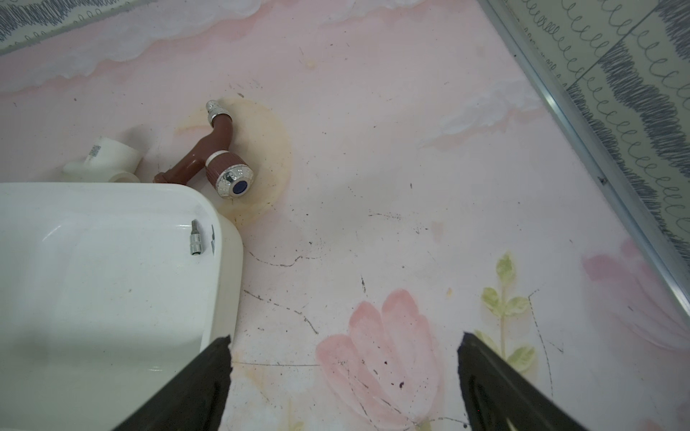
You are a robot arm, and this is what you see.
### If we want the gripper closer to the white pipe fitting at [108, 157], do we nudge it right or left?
left

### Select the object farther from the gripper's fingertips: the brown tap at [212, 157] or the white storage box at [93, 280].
the white storage box

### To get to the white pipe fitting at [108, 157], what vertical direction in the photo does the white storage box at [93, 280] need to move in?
up

